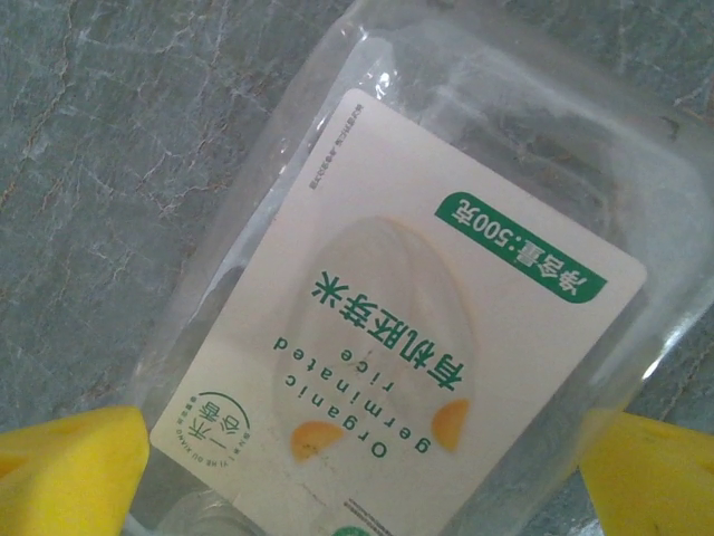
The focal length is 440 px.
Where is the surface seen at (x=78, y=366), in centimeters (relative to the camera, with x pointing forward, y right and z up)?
(16.1, -10.6, -3.8)

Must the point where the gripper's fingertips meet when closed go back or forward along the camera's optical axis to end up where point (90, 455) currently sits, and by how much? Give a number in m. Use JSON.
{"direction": "back", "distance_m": 0.018}

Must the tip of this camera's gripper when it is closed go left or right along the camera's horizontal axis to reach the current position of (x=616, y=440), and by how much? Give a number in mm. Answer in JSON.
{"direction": "right", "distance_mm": 48}

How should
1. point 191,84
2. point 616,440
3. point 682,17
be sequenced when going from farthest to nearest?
point 191,84, point 682,17, point 616,440

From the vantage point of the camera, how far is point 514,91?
0.122 metres

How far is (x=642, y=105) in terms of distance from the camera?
0.381ft

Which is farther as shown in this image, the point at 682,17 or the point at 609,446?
the point at 682,17

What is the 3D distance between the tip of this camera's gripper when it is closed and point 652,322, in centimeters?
8.7

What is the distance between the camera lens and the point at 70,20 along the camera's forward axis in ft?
0.488

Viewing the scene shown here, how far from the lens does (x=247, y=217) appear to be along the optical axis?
0.142m

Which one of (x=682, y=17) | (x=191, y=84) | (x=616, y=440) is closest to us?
(x=616, y=440)

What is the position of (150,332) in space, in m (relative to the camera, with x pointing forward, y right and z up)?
(0.154, -0.075, -0.024)

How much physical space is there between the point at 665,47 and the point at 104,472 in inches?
6.41

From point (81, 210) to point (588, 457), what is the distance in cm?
17.2

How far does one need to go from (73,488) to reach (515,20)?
147 mm

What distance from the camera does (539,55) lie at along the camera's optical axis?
0.120 m

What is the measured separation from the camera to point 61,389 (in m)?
0.164

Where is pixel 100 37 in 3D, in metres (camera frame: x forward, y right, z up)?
(0.147, -0.089, 0.077)

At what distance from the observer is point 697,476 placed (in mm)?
65

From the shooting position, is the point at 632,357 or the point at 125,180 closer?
the point at 632,357

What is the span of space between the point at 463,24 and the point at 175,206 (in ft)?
0.350

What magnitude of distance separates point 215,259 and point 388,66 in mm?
82

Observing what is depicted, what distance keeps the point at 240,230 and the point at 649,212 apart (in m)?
0.121

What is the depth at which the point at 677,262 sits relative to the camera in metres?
0.118

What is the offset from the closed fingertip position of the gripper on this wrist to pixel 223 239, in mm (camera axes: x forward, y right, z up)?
(51, -46, 43)

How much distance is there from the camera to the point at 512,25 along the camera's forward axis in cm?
12.1

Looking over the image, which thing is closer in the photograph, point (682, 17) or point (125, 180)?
point (682, 17)
